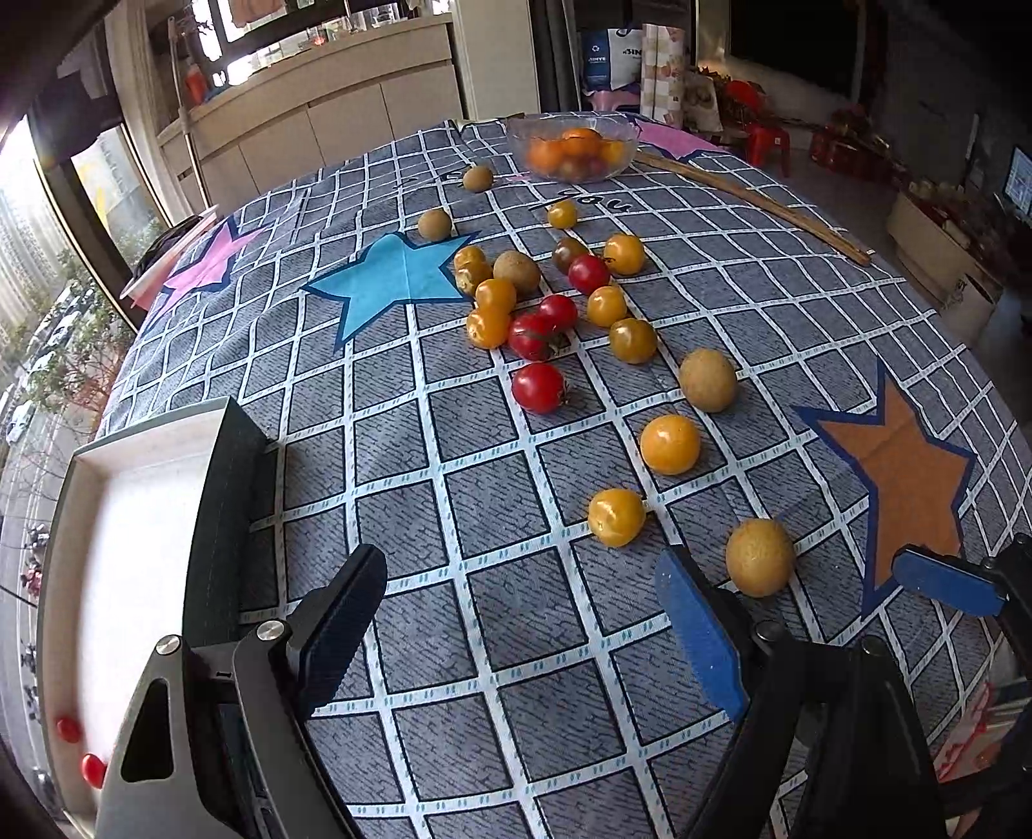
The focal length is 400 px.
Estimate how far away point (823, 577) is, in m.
0.118
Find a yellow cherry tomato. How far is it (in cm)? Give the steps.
Pixel: (614, 511)
Opposite edges: (595, 494), (636, 535)
Apparent size = √((636 - 595)² + (535 - 494)²) = 58 px
Actual size ≈ 2.0 cm
Distance from the camera = focal length · actual size / apparent size = 400 · 2.0 / 58 = 13.8 cm
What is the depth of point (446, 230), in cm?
25.6
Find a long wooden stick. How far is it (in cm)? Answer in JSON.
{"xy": [700, 176], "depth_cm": 30.0}
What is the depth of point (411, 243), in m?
0.267
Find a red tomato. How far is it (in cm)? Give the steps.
Pixel: (539, 386)
Opposite edges: (512, 387), (564, 387)
Apparent size = 564 - 512 = 52 px
Actual size ≈ 2.1 cm
Distance from the camera = focal length · actual size / apparent size = 400 · 2.1 / 52 = 16.2 cm
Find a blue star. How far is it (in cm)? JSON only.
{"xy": [392, 272], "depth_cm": 24.8}
